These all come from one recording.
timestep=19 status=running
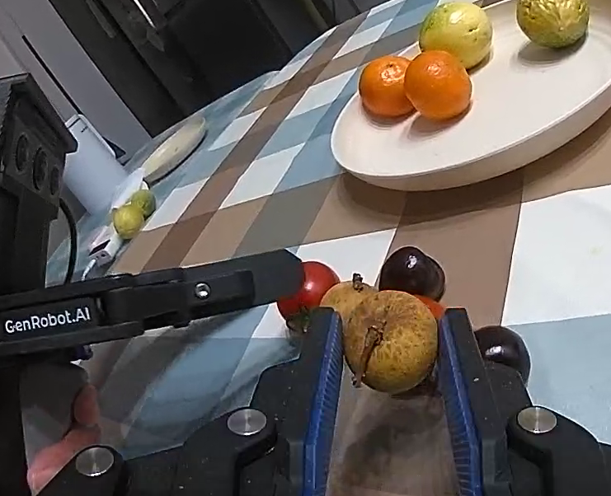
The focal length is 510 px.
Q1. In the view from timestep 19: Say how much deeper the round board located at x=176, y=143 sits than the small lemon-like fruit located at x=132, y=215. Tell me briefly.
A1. Around 27.5 centimetres deeper.

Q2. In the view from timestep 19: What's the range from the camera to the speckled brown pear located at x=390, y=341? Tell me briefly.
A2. 11.6 centimetres or so.

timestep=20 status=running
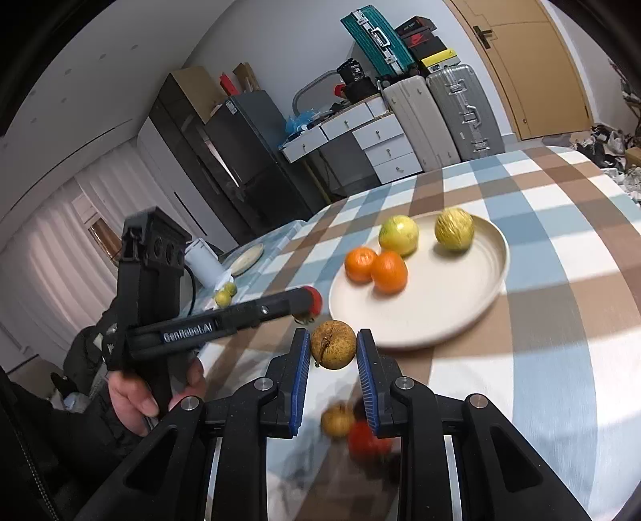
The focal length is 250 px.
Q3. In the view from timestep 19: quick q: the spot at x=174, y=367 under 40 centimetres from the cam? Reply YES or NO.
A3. YES

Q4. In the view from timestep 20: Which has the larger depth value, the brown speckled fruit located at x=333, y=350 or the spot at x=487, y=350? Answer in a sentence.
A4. The spot at x=487, y=350 is deeper.

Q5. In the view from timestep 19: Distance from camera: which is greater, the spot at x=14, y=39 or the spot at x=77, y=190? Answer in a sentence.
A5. It's the spot at x=14, y=39.

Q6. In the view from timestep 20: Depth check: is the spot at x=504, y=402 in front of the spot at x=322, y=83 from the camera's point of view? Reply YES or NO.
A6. YES

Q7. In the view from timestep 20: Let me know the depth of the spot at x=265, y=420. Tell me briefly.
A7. About 6.3 centimetres from the camera.

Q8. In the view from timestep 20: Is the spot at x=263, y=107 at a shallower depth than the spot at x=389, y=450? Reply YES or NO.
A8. NO

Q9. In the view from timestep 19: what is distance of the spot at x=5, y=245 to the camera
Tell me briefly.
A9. 16.7 centimetres from the camera.

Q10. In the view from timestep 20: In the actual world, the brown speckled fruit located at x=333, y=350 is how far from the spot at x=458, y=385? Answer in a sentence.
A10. That's roughly 11.8 centimetres.

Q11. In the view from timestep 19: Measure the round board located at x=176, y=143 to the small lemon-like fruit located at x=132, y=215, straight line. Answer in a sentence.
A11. My estimate is 33.3 centimetres.

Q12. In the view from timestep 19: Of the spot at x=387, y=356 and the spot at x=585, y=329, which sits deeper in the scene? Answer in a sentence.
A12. The spot at x=585, y=329 lies farther out.

